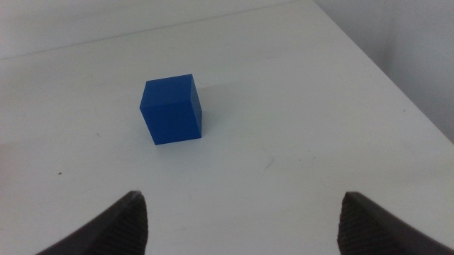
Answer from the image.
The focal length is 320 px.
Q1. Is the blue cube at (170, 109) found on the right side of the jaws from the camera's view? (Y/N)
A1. N.

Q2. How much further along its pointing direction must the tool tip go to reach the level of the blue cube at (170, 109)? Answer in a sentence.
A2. The blue cube at (170, 109) lies ahead of the gripper tips, along the gripper axis, by 7.9 inches.

